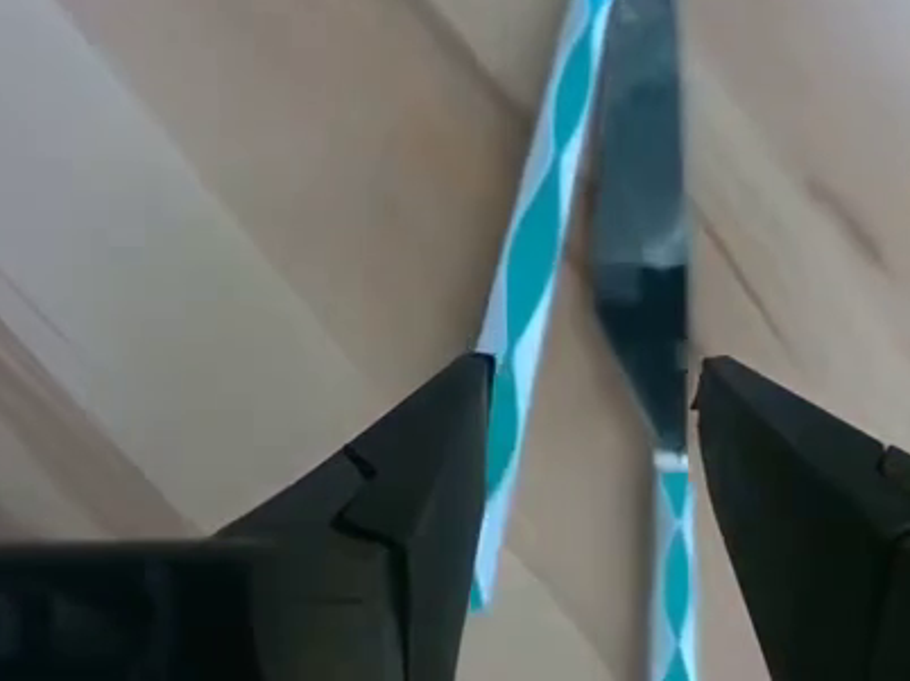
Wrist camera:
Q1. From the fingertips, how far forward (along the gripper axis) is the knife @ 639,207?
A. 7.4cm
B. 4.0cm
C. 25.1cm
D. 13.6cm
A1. B

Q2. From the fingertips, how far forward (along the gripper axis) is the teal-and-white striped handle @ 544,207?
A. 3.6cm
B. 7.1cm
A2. A

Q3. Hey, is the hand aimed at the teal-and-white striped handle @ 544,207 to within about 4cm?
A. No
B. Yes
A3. B

